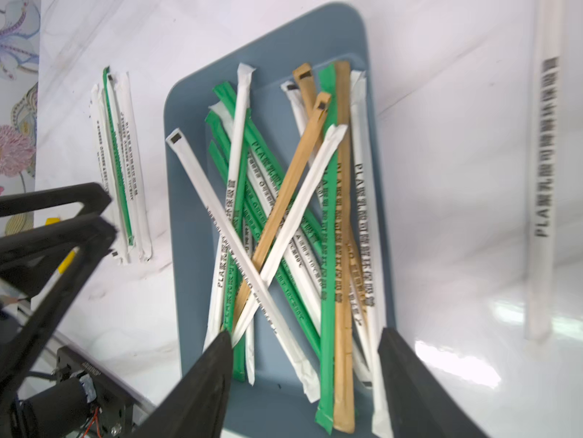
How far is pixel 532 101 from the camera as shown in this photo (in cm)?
13.0

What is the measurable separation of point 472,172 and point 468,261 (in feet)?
0.169

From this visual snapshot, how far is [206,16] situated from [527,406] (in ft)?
1.293

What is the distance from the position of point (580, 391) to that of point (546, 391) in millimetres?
14

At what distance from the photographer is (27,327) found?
105mm

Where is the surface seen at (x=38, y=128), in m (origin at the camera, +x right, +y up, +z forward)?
(-0.466, 0.157, 0.478)

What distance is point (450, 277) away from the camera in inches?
5.97

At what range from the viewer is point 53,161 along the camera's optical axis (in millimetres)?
449

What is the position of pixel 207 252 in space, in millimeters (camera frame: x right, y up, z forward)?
(-79, -29, 237)

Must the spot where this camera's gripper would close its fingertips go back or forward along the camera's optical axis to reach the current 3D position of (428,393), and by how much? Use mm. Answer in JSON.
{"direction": "back", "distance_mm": 31}

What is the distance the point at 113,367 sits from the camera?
35.6 cm

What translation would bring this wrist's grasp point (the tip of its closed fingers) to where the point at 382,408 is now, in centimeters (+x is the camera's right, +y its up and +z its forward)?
(4.9, -5.8, 5.2)

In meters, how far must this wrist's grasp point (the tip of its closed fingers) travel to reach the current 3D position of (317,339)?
0.092

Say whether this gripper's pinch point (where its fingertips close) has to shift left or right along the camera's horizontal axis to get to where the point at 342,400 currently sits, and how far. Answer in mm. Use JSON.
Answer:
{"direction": "right", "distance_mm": 28}

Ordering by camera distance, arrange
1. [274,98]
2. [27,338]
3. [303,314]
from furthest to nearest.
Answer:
[274,98]
[303,314]
[27,338]

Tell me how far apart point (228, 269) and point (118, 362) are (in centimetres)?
27.0

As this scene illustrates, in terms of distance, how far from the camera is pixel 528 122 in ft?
0.429

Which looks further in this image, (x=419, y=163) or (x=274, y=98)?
(x=274, y=98)

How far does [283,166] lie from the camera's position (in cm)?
20.9

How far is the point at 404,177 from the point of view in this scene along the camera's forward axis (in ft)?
0.540

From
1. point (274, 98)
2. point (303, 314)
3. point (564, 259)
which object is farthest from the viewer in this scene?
point (274, 98)

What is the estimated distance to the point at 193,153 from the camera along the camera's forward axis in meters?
0.226

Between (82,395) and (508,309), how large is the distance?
0.499m

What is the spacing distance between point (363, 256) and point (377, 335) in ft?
0.154

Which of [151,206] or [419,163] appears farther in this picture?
[151,206]

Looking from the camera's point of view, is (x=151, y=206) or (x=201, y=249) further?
(x=151, y=206)

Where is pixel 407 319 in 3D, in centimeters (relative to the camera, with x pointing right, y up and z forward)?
(8.0, -6.5, 16.5)
